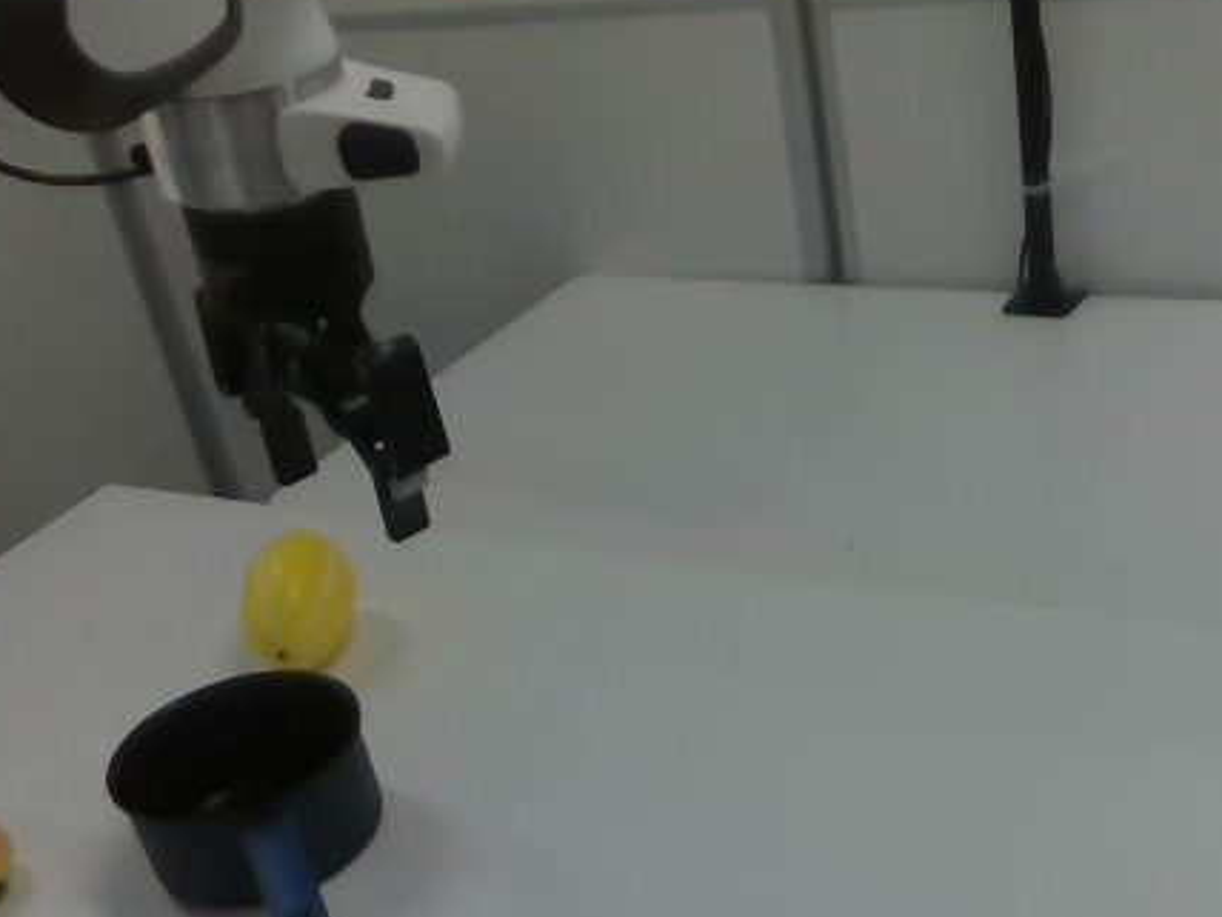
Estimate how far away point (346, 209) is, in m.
0.76
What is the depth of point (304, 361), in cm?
78.9
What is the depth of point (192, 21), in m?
0.64
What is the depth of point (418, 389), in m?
0.78
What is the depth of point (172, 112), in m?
0.70
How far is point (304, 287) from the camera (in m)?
0.76
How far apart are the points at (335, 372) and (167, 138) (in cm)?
12.1
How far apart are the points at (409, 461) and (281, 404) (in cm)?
12.0
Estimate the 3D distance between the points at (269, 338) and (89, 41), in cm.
20.7
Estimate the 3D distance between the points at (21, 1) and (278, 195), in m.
0.14
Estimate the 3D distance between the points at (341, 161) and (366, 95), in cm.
3.1
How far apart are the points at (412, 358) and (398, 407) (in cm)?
2.2
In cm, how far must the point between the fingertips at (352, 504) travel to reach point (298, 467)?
4.4
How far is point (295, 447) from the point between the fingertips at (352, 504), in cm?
4.7
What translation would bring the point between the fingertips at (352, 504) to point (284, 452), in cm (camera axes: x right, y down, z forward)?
-3.7, -2.7, 1.1
